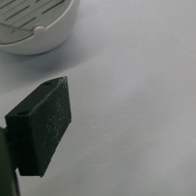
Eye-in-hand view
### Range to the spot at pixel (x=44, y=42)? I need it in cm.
17.4 cm.

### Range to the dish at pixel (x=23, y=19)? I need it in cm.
18.8 cm.

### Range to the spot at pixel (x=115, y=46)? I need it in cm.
21.1 cm.

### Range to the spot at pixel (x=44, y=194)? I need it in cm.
14.9 cm.

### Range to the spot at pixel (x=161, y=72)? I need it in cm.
19.6 cm.

